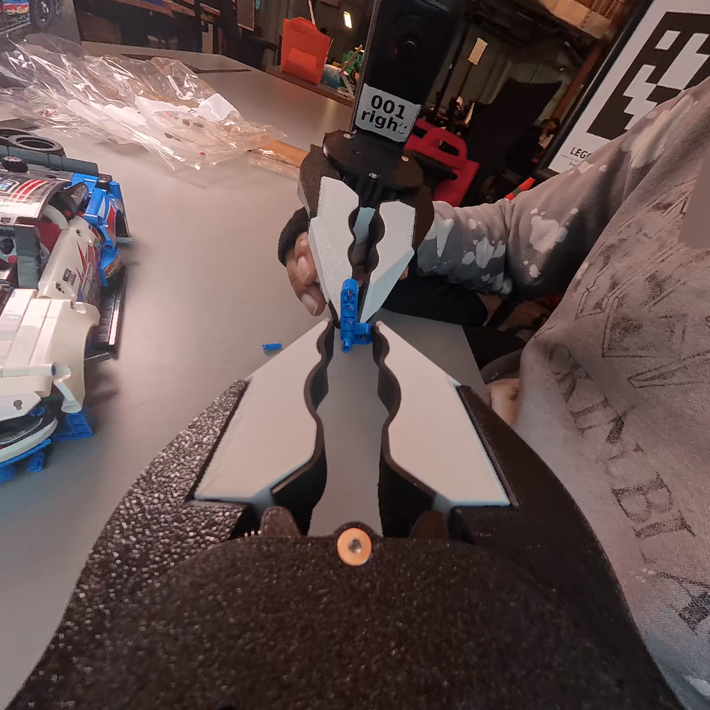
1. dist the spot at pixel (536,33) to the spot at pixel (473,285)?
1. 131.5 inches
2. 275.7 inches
2
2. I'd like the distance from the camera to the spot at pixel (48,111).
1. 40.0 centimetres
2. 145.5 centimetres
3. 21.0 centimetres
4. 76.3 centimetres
1
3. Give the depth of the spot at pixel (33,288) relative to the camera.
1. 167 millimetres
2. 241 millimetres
1
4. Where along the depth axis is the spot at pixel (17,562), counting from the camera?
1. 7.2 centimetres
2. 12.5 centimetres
2
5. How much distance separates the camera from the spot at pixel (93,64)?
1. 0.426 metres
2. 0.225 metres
1
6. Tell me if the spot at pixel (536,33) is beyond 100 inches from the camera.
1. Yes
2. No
1
